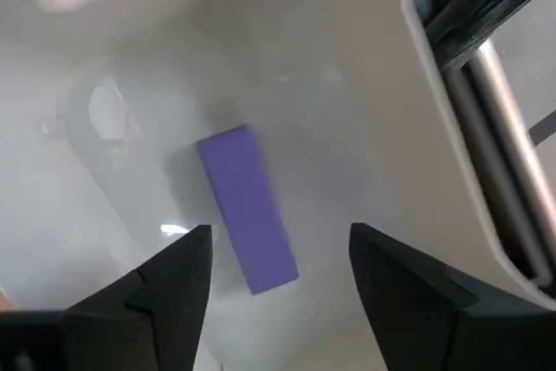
the purple-blue block major axis length: 77 mm
the purple-blue block aperture needed: 24 mm
the purple-blue block observed depth: 154 mm
